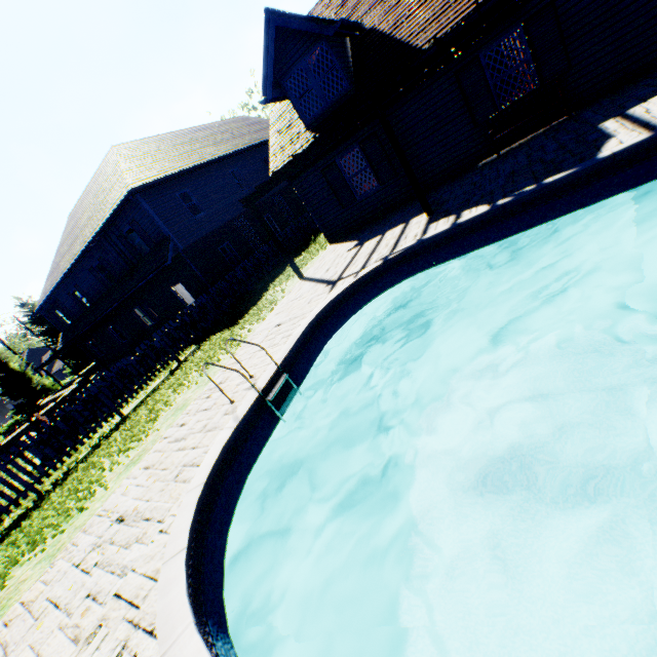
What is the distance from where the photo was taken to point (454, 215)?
299 inches

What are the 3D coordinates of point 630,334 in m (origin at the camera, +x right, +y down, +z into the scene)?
(5.08, 0.09, 5.52)

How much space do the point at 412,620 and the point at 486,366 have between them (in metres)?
4.51

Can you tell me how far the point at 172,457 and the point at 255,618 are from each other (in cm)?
287

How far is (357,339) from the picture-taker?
814 centimetres

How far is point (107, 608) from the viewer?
11.6 ft

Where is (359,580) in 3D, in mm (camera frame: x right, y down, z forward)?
(459, 3698, 4820)

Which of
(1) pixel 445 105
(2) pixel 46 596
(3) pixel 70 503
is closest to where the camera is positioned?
(2) pixel 46 596

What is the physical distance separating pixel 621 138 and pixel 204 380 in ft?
32.8

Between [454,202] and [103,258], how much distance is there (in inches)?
825

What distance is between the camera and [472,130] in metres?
9.88

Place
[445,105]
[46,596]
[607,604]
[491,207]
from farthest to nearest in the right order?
[445,105]
[491,207]
[46,596]
[607,604]

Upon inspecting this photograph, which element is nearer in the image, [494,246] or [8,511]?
[494,246]

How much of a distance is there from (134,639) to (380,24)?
15.0 meters

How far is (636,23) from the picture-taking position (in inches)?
298

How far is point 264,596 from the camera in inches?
168

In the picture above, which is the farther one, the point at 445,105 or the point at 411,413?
the point at 445,105

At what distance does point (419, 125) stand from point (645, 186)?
6.73m

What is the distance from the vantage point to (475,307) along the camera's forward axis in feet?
25.6

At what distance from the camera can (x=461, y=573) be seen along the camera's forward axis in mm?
4184

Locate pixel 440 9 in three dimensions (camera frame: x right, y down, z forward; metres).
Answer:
(3.06, -8.66, 8.93)

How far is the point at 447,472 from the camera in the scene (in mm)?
5398

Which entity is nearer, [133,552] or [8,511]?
[133,552]
